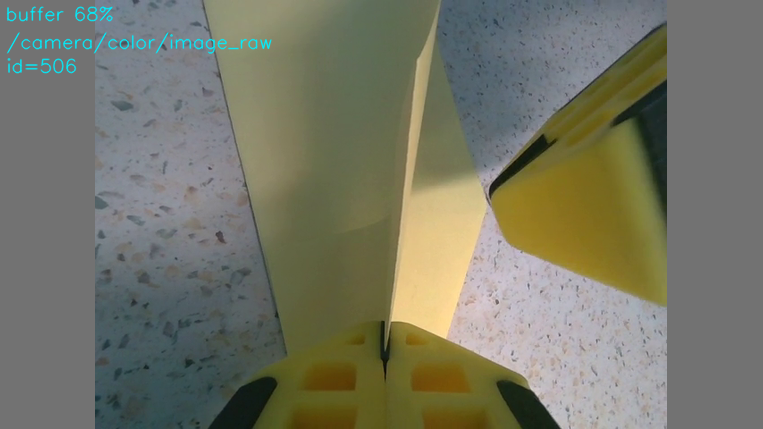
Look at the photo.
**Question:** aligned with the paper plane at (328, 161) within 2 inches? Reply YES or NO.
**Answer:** YES

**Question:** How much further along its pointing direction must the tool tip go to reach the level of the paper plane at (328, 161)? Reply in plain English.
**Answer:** Roughly 1.8 inches.

